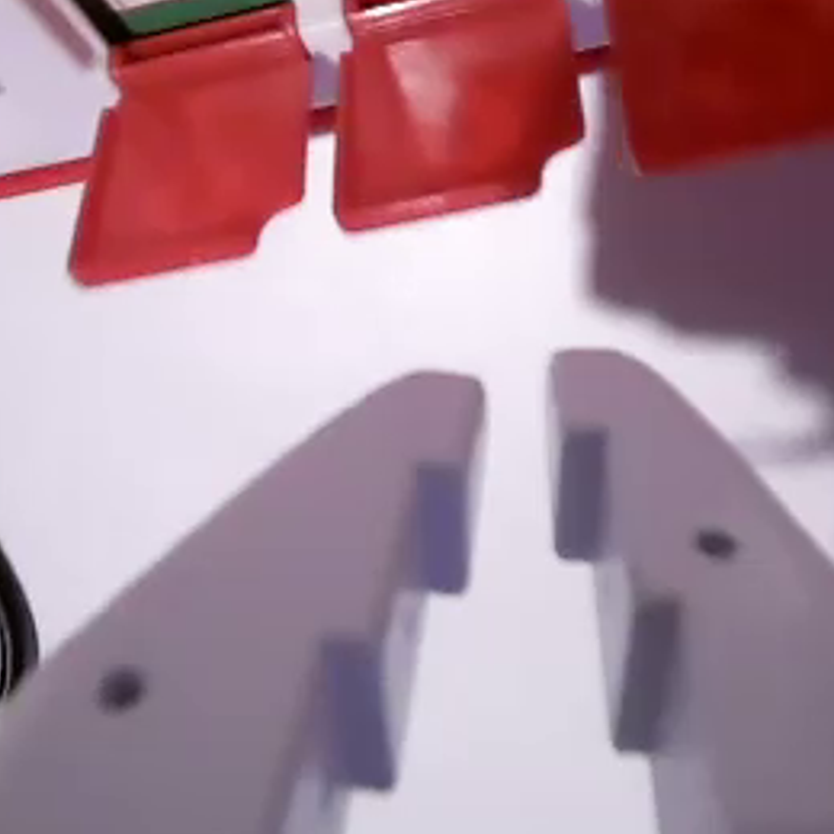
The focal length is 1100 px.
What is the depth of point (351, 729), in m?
0.073
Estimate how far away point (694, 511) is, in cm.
8.0
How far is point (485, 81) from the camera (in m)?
0.125
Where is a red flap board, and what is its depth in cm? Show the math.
Location: (457, 78)
Edges: (339, 109), (572, 61)
Size in pixels = sqrt((572 - 339)**2 + (109 - 61)**2) = 238 px
Real size ~ 2.7 cm
Depth = focal length * real size / size in pixels = 1100 * 2.7 / 238 = 12.5 cm
